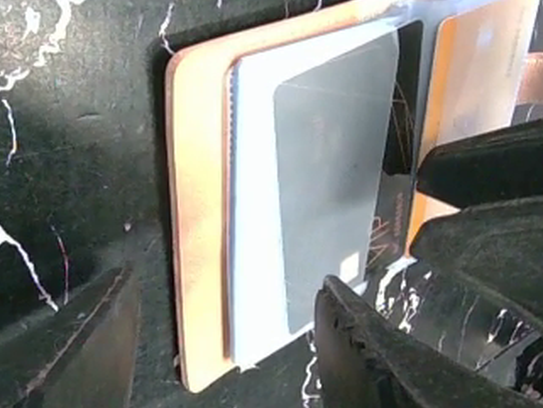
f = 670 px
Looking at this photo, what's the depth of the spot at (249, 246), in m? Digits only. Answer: 0.174
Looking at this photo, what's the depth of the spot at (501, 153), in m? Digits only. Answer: 0.194
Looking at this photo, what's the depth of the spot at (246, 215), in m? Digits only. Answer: 0.169
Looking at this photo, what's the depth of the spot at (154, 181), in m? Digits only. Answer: 0.154
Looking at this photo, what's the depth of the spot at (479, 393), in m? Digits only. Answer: 0.083
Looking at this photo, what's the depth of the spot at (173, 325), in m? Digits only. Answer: 0.181
